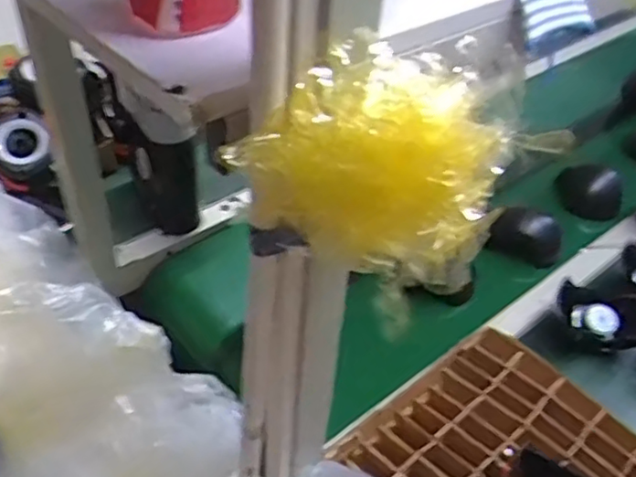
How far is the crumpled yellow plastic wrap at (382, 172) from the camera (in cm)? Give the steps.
Endpoints: (220, 148), (456, 248)
Physical size ≈ 14.9 cm
Size in the image = sqrt((456 - 220)^2 + (248 - 148)^2) = 256 px
Focal length ≈ 660 px
Depth = focal length * physical size / size in the image = 660 * 14.9 / 256 = 38.4 cm
